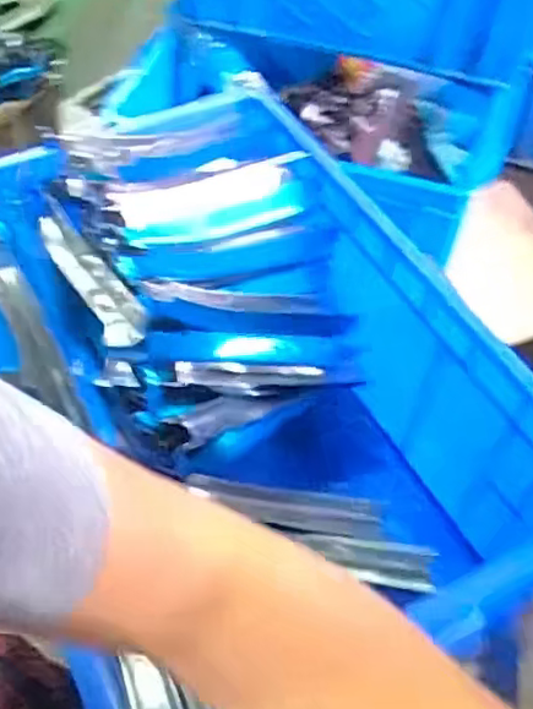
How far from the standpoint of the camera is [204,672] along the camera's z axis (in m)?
0.311

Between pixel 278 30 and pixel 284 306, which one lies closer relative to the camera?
pixel 284 306

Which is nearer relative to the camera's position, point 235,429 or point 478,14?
point 235,429

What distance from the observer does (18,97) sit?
62.98 inches

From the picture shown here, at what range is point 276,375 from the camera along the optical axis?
26.13 inches

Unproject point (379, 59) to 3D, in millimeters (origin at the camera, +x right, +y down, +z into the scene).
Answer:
(140, -377, 966)

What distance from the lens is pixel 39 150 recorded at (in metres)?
0.664

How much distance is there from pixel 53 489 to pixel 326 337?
465mm

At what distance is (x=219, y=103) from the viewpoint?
73.4cm

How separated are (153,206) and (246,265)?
9.9cm

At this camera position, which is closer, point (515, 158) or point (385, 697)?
point (385, 697)

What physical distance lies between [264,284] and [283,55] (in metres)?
0.451

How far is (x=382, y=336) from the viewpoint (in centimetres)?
68.1

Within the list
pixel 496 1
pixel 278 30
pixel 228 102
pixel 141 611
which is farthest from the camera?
pixel 278 30

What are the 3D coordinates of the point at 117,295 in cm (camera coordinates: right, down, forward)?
(-12.5, -4.9, 60.7)

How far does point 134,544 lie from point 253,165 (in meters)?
0.456

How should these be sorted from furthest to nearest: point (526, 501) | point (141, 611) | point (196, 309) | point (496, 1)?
point (496, 1) → point (196, 309) → point (526, 501) → point (141, 611)

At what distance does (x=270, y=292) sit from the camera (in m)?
0.688

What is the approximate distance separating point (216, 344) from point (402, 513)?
0.718 ft

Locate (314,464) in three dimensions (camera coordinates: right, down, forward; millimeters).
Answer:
(42, 102, 698)

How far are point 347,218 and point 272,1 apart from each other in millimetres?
462

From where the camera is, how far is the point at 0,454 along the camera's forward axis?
0.765 feet

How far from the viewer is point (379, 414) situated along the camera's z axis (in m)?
0.712
